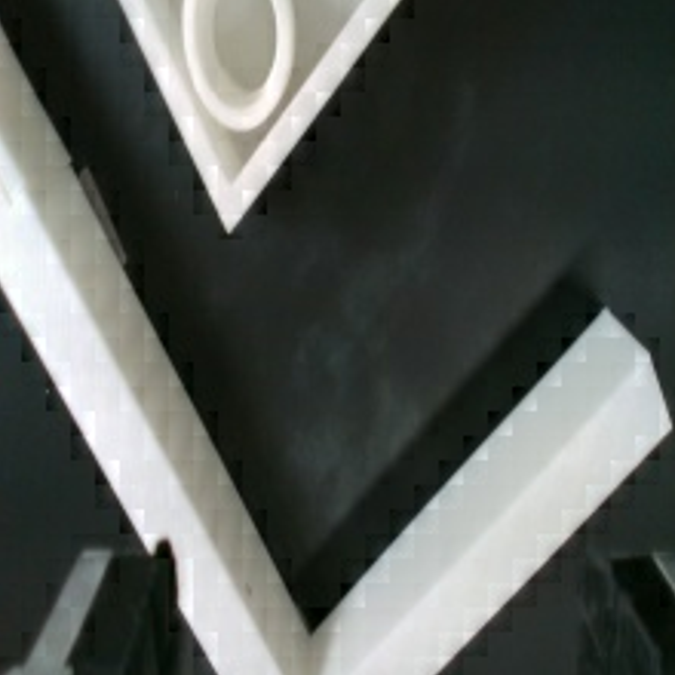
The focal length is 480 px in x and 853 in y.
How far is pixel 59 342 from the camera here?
0.169 meters

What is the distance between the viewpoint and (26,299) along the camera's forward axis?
6.55 inches

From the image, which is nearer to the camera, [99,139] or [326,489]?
[99,139]

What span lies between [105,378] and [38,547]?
78 mm

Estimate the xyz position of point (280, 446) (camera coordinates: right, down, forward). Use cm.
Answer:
(-2.4, 2.6, 20.5)

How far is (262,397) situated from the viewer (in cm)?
20.1

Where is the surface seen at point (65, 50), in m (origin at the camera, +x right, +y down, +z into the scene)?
(-0.098, -0.058, 0.177)

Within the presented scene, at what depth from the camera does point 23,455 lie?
20.6cm

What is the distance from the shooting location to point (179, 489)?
0.585ft

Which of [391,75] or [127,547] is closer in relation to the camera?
[391,75]

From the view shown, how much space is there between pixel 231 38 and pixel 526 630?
191 millimetres

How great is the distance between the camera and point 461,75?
0.178m

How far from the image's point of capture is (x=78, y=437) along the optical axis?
20.4cm

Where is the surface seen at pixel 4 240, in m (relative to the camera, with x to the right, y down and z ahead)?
(-0.110, -0.018, 0.162)

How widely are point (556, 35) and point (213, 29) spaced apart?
0.122 metres

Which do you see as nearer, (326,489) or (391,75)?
(391,75)

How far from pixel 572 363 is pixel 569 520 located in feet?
0.115

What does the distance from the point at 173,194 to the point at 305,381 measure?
6.6 centimetres

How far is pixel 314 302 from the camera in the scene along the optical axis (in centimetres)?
19.4

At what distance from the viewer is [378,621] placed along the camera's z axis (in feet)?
0.634

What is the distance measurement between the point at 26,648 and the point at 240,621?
112 mm
